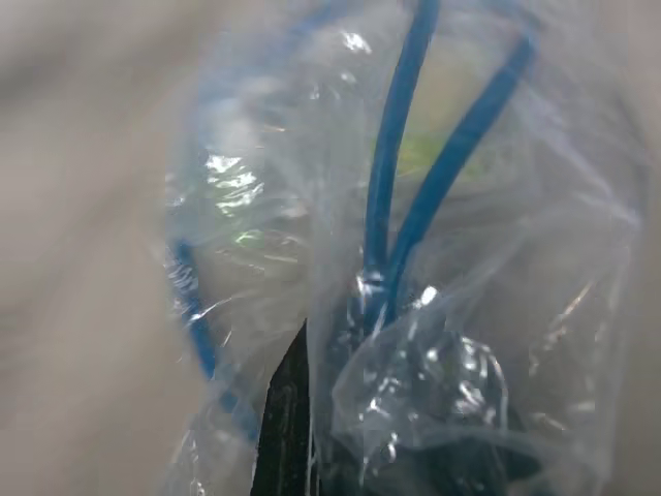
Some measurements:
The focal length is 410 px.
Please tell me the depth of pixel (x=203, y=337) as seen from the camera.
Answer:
Roughly 115 mm.
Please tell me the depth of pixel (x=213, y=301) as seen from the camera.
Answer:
Roughly 119 mm.
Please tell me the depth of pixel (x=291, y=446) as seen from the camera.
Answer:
Roughly 62 mm.
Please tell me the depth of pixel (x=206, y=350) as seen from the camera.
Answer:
Roughly 114 mm.
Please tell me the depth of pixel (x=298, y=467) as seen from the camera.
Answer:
Roughly 61 mm.
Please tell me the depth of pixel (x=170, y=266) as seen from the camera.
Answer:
Roughly 134 mm.
